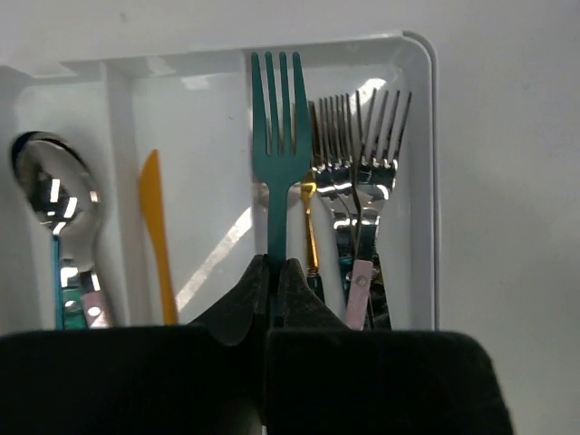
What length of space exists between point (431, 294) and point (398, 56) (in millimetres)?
153

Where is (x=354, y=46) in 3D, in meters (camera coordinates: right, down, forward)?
(0.035, -0.098, 0.196)

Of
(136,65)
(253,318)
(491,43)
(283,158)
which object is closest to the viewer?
(253,318)

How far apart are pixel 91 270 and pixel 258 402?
7.90 inches

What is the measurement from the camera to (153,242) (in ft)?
0.771

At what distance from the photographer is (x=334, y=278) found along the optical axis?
0.232m

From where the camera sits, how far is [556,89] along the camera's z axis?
0.746 feet

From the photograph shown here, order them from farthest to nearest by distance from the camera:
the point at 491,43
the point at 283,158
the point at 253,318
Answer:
the point at 491,43
the point at 283,158
the point at 253,318

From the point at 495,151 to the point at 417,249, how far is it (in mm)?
82

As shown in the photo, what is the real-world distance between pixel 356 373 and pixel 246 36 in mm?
238

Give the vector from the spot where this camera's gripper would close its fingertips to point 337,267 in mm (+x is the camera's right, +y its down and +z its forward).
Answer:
(35, 13, 82)

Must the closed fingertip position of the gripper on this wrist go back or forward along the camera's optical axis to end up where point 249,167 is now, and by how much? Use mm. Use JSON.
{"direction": "forward", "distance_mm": 78}

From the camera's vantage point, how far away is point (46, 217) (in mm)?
216

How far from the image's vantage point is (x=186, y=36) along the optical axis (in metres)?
0.226

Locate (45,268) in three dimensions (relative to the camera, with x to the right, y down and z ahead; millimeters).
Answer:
(-167, 31, 238)

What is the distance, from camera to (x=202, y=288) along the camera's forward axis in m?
0.240

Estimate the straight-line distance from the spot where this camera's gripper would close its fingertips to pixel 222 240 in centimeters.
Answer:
9.6

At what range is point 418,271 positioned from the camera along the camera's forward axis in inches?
9.28

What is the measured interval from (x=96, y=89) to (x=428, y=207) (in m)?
0.226

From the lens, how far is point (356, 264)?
21.7 centimetres

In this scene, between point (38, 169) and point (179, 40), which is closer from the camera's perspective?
point (38, 169)

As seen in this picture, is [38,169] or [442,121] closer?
[38,169]

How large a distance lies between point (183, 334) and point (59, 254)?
237 millimetres

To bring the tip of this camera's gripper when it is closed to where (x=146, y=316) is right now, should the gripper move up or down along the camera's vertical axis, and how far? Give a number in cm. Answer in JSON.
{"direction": "down", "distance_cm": 4.6}

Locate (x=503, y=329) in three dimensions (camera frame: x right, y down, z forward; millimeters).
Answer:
(147, 74, 245)

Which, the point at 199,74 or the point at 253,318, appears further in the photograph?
the point at 199,74

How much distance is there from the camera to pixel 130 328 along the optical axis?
0.112 feet
